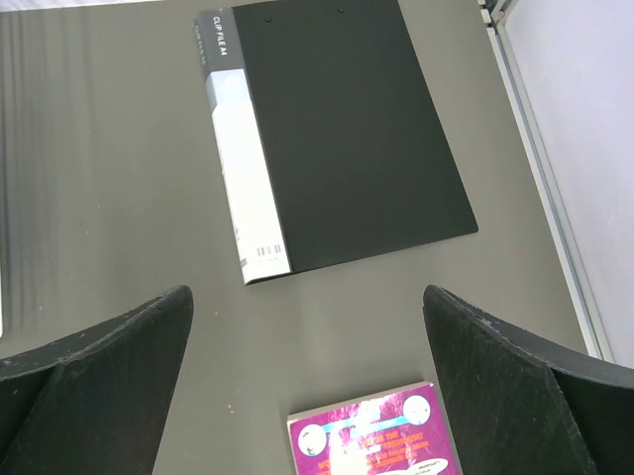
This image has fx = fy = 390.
Q: Depth reading at the surface at (514,278)?
A: Close to 15.3 inches.
Q: From this vantage point, how far off is the surface at (83,440)?
A: It's roughly 3.1 inches from the lens.
Q: Estimate the distance between the camera and the surface at (481,399).
A: 3.9 inches from the camera.
Q: need distance the surface at (514,278) to the surface at (129,118)
A: Roughly 17.1 inches.
Q: What's the straight distance from the surface at (481,399) over to the surface at (108,349)?
A: Around 3.6 inches, point to point.
Q: Checking: how far is the surface at (129,118) from my camera right now?
A: Roughly 16.2 inches from the viewpoint.
